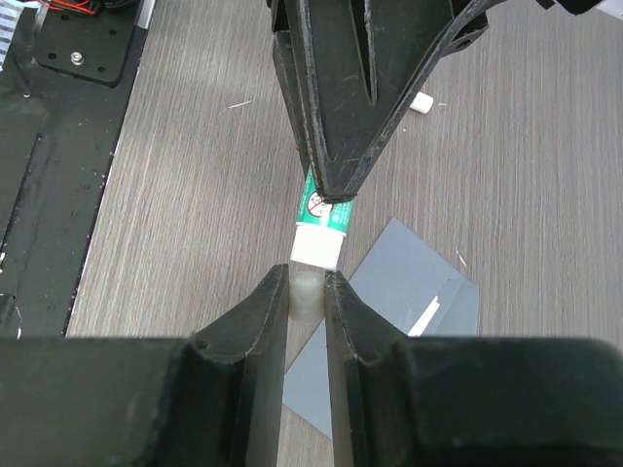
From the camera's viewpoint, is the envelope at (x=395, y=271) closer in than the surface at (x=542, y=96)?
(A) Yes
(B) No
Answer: A
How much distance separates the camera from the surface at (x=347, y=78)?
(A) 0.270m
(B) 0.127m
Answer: B
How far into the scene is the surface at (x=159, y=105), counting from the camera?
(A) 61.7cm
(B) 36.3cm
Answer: B
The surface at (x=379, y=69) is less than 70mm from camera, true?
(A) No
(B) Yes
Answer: A
